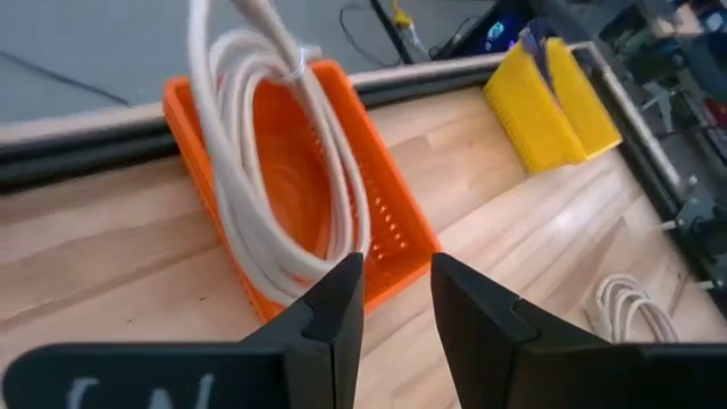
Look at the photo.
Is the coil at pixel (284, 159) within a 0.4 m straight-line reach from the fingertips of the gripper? Yes.
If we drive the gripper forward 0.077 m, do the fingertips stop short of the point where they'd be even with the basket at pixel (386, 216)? Yes.
